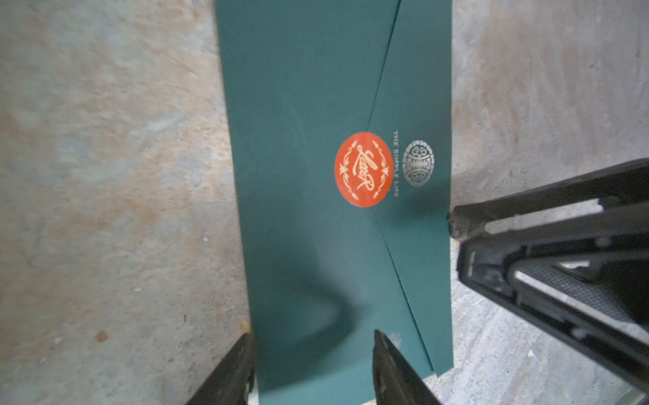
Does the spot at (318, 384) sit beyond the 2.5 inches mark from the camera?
yes

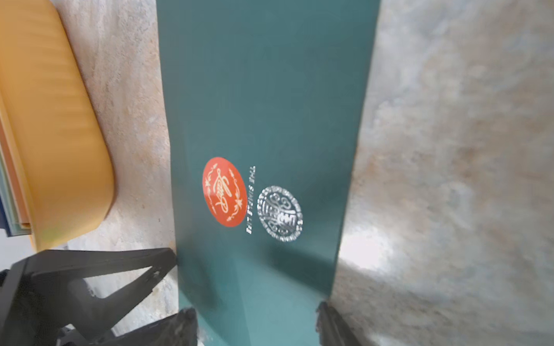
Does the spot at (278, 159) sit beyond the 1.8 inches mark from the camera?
yes

